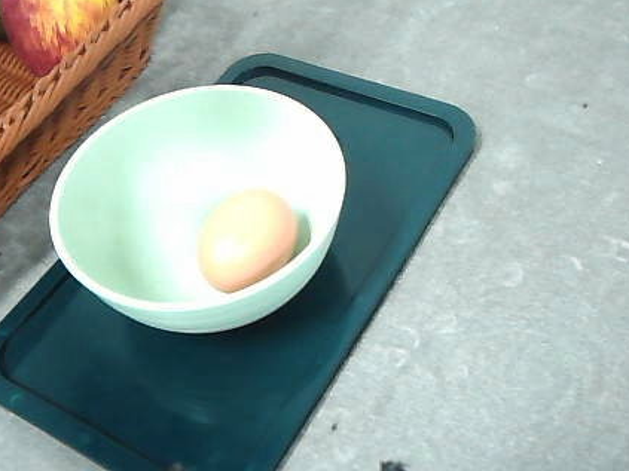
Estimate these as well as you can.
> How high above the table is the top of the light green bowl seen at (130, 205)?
About 6.4 cm.
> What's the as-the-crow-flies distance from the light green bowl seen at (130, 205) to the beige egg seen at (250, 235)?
About 6.8 cm.
